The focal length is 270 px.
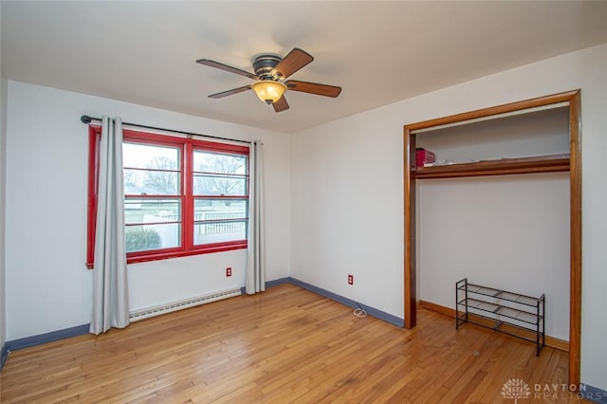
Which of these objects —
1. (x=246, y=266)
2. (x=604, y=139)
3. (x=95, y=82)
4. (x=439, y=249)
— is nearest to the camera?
(x=604, y=139)

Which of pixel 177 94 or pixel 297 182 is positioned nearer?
pixel 177 94

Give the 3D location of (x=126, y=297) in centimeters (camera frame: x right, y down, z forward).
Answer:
(-199, 107, 307)

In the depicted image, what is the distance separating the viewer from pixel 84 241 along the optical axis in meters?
2.95

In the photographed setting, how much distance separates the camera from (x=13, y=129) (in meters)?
2.59

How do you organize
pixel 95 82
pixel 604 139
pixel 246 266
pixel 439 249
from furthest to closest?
pixel 246 266, pixel 439 249, pixel 95 82, pixel 604 139

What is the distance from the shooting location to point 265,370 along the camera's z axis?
230 cm

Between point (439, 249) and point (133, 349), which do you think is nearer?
point (133, 349)

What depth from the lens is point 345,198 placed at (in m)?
3.75

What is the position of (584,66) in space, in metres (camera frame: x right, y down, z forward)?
(2.08, -1.00, 2.02)

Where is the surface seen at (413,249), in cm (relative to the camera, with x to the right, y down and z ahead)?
(123, 54, 308)

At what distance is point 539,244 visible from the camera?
274 centimetres

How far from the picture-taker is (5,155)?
8.30 ft

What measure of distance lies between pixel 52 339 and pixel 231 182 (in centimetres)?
262

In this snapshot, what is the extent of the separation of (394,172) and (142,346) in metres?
3.20

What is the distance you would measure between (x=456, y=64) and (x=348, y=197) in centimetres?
193

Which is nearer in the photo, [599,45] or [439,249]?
[599,45]

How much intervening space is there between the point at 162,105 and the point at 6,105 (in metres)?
1.32

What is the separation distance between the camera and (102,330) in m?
2.91

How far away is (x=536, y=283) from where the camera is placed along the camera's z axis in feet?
9.07

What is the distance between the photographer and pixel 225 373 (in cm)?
227

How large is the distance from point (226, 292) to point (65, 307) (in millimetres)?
1758

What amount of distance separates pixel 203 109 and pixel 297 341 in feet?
9.50
